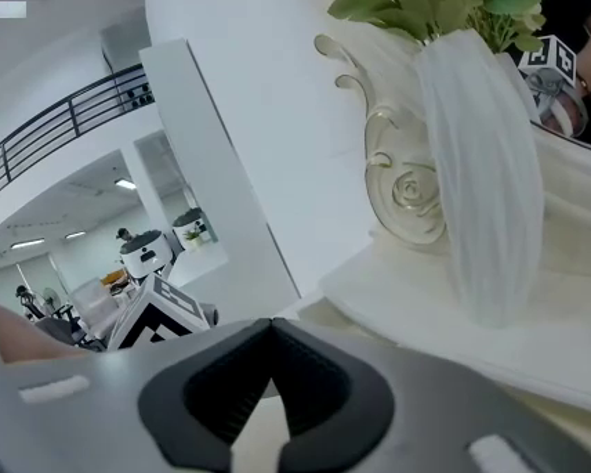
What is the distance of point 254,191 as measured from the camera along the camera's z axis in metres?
0.984

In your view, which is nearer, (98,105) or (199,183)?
(199,183)

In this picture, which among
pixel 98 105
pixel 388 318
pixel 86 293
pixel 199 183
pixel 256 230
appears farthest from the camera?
pixel 98 105

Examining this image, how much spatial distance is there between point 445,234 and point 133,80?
434.1 centimetres

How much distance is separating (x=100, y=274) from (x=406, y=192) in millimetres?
5833

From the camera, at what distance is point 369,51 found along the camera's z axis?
0.565ft

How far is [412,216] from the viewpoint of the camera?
0.254 metres

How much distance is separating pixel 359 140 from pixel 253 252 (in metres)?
0.821

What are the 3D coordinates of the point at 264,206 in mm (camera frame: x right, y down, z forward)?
(-143, -137, 944)

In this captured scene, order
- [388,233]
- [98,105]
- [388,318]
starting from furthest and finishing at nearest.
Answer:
1. [98,105]
2. [388,233]
3. [388,318]

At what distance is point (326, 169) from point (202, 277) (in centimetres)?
80.0

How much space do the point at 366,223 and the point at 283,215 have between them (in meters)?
0.428

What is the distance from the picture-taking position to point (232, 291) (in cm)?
100.5

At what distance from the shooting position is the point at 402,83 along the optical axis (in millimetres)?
168

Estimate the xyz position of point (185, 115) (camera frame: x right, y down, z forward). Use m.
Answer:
(-0.511, -0.569, 0.799)

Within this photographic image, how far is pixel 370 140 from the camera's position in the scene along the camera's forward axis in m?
0.256

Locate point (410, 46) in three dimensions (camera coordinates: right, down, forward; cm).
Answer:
(11.3, -17.0, 13.7)

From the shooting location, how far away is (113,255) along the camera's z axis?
3.767m

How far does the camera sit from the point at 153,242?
200.5cm

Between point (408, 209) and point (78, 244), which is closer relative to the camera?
point (408, 209)

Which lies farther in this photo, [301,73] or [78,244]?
[78,244]

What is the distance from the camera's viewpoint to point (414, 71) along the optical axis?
15.0 cm

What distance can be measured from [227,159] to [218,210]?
25.1 centimetres
